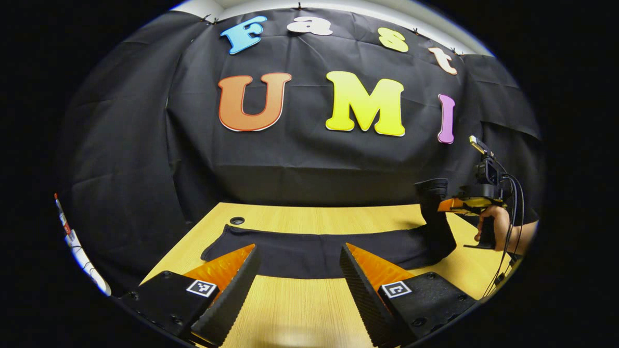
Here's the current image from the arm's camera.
I'm trying to figure out if the spot at pixel (380, 266) or the spot at pixel (218, 179) is closer to the camera. Which?
[A] the spot at pixel (218, 179)
[B] the spot at pixel (380, 266)
=> B
How far back from the lens is the spot at pixel (320, 71)?
[A] 216.6 centimetres
[B] 107.6 centimetres
[C] 435.9 centimetres
[D] 53.5 centimetres
=> D
Find the real distance, not the image one, between the spot at pixel (218, 179) and the spot at pixel (320, 71).
[A] 35.9 centimetres
[B] 63.9 centimetres
[C] 20.2 centimetres
=> B
